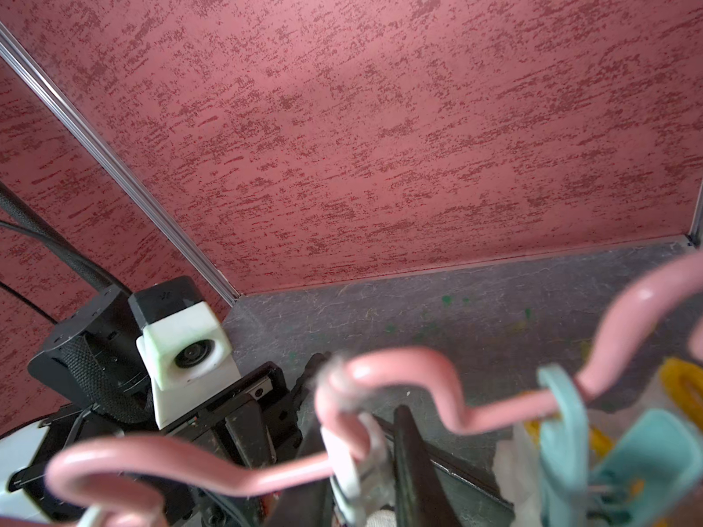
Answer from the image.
<question>Guess how far the white clothespin @ <349, 463> is from the lens.</question>
<answer>0.070 meters</answer>
<question>Guess how far pixel <641, 218> is from the lens.</question>
<answer>0.512 meters</answer>
<question>Guess how far pixel <487, 278> is from the lens.</question>
<answer>0.617 meters</answer>
<question>Guess how far pixel <198, 162> is from the lens.</question>
<answer>0.730 meters</answer>
<question>Guess how far pixel <349, 83> is from the lens.</question>
<answer>0.507 meters</answer>
